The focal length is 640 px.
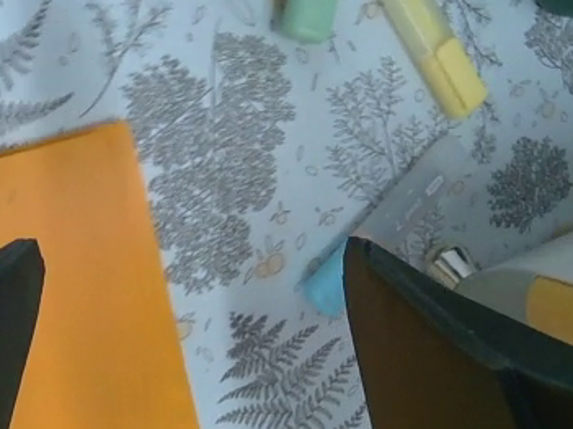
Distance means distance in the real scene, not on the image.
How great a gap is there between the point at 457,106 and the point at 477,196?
6.5 centimetres

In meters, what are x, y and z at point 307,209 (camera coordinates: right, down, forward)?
(0.010, -0.003, 0.344)

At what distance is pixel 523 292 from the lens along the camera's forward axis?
29.7 cm

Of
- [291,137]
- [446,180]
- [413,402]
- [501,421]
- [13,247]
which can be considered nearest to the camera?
[501,421]

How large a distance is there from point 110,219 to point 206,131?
0.205 ft

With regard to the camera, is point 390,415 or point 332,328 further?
point 332,328

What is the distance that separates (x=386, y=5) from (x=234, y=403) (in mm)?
226

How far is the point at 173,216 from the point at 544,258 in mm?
169

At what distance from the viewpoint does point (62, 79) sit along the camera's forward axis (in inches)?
10.67

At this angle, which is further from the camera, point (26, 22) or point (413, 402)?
point (26, 22)

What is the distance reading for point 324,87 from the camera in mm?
327

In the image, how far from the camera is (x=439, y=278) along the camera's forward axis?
0.37m

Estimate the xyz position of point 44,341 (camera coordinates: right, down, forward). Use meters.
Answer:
(-0.114, 0.061, 0.296)

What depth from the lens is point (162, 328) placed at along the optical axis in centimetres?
32.5

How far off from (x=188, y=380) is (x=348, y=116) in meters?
0.16

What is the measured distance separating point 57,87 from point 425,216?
216 mm

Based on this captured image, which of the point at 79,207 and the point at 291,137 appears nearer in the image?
the point at 79,207

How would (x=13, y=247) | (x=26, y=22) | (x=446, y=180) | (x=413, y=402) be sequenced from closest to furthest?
1. (x=413, y=402)
2. (x=13, y=247)
3. (x=26, y=22)
4. (x=446, y=180)

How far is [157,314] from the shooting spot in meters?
0.32

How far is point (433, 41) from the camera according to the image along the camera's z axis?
33.0cm

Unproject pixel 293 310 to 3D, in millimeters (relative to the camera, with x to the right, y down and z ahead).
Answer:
(3, 52, 359)

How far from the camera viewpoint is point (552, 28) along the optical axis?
37.9 centimetres

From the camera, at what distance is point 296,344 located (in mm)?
366
